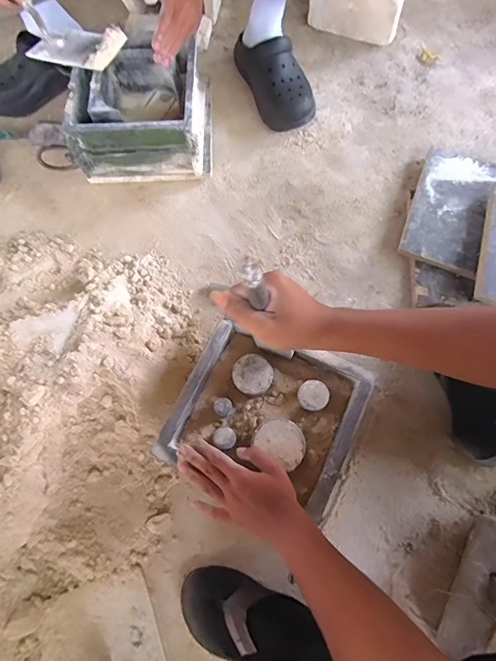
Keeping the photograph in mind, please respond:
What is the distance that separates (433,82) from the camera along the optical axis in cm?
85.8

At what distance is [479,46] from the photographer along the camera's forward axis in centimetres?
88.2

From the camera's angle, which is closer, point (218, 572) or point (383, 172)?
point (218, 572)

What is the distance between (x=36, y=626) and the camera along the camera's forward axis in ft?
1.87

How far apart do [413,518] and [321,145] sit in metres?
0.71

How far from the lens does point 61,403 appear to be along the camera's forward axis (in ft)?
2.00

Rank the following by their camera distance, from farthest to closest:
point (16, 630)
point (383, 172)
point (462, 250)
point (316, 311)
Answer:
point (383, 172)
point (462, 250)
point (16, 630)
point (316, 311)

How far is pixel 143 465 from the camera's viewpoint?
636 mm

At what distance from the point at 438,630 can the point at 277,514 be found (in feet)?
1.06

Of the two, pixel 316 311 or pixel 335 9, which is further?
pixel 335 9

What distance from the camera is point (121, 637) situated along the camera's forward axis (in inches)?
22.76

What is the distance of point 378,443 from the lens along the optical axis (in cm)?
65.1

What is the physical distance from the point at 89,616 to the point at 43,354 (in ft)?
1.30

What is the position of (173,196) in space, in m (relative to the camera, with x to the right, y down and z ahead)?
(-0.146, -0.263, 0.780)

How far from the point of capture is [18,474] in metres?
0.56

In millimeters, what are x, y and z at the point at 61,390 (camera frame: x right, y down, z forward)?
(-288, 93, 611)

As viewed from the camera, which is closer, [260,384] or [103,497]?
[260,384]

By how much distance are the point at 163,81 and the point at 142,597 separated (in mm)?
876

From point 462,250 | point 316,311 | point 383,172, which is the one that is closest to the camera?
point 316,311

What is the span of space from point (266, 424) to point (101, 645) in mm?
404

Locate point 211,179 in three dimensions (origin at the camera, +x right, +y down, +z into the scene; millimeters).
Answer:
(-71, -298, 784)

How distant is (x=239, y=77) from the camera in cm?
83.1

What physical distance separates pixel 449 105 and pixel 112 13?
0.81 metres
